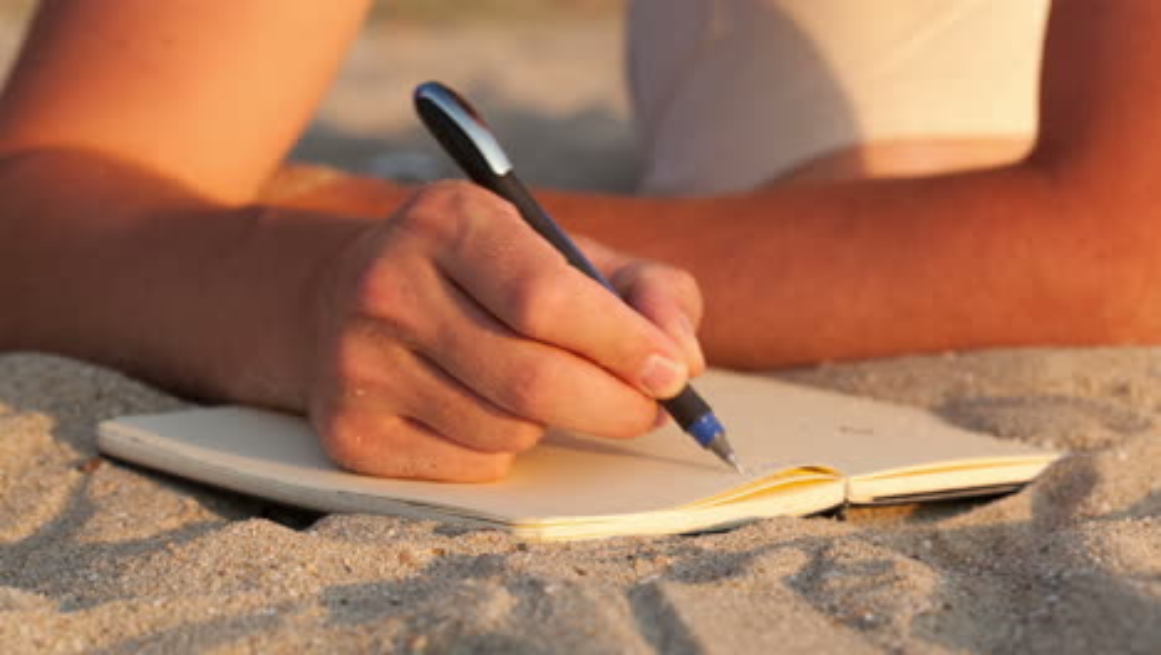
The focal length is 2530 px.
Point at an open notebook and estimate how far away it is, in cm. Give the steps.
Location: (611, 470)
Edges: (112, 455), (1050, 455)
Apparent size = 1050 - 112 = 938 px
True size ≈ 25.1 cm
Depth = focal length × true size / apparent size = 2530 × 25.1 / 938 = 67.7 cm
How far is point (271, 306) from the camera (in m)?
0.711
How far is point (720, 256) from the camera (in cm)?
78.7
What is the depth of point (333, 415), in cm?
66.2
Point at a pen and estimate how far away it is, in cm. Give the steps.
Location: (514, 192)
Edges: (425, 88), (742, 470)
Apparent size = √((742 - 425)² + (470 - 88)²) = 496 px
True size ≈ 13.1 cm
Depth = focal length × true size / apparent size = 2530 × 13.1 / 496 = 66.8 cm
